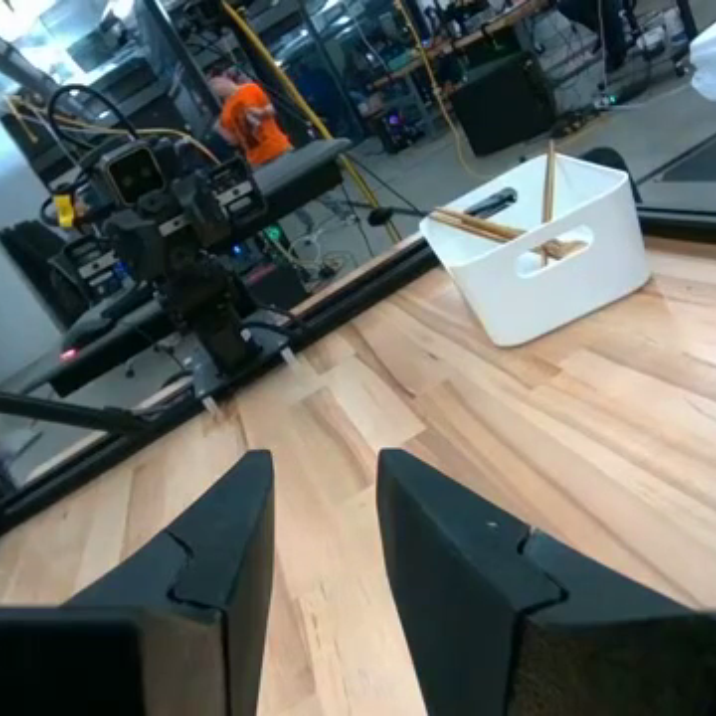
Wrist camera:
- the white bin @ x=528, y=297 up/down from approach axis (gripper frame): 7 centimeters down.
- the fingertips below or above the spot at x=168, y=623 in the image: Above.
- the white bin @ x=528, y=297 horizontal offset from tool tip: 18 centimeters to the right.
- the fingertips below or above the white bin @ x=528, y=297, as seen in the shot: Below.
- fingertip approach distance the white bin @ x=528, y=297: 37 centimeters.
